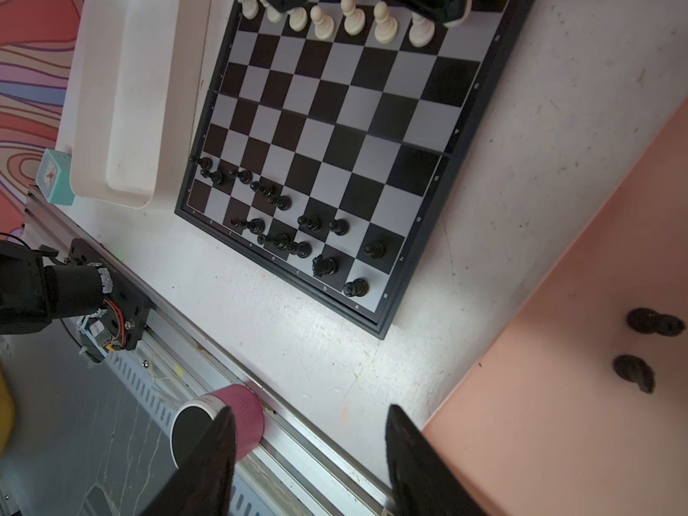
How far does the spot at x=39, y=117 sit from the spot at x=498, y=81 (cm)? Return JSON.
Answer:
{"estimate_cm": 70.1}
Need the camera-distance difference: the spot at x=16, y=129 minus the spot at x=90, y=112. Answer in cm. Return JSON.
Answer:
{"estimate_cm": 8.0}
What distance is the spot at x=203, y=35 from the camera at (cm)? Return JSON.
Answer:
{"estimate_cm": 30.5}
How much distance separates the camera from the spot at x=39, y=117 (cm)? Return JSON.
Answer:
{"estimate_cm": 45.0}
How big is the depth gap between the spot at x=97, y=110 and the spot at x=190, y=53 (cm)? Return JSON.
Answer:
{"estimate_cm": 6.4}
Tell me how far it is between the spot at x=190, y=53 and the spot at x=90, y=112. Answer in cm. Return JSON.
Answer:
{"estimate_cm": 18.9}
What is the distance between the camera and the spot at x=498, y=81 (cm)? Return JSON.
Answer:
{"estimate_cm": 18.9}
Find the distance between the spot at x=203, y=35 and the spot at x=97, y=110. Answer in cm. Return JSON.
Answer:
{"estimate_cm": 19.2}
